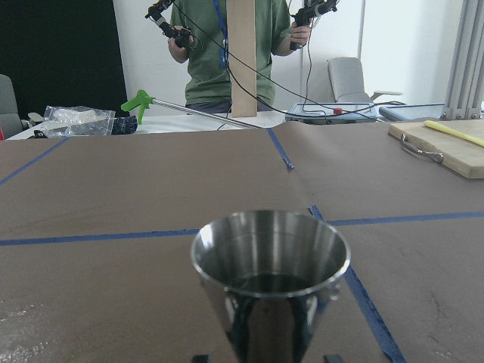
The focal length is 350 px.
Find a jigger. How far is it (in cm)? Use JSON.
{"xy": [271, 266], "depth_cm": 12.7}
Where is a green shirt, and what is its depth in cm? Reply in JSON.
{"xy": [209, 86], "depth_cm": 156.4}
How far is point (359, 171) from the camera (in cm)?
47.8
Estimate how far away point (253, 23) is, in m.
1.20
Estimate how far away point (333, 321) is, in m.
0.23
